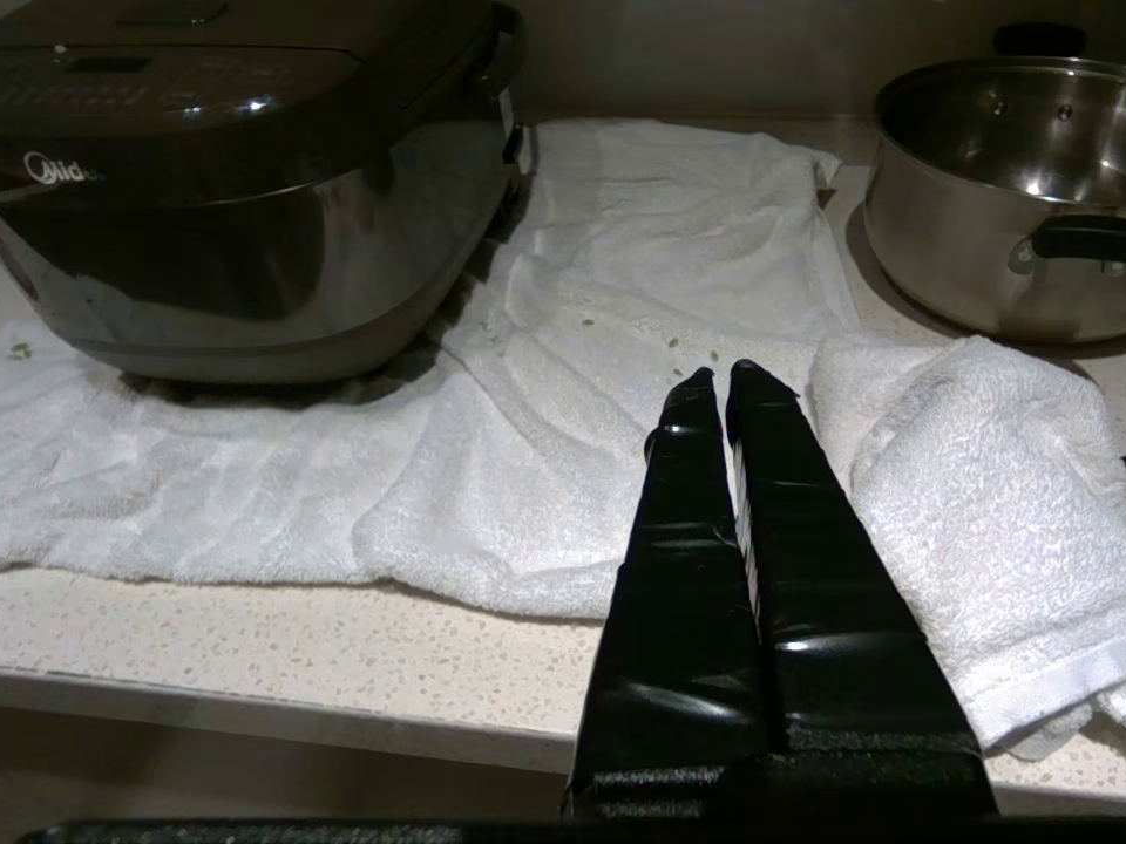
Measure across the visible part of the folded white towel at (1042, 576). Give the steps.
Actual span ≈ 20.4 cm
Edges: (924, 349), (1119, 724)
Span in pixels = sqrt((1119 - 924)^2 + (724 - 349)^2) = 423 px
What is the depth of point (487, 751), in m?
0.34
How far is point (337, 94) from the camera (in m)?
0.37
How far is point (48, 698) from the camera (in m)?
0.37
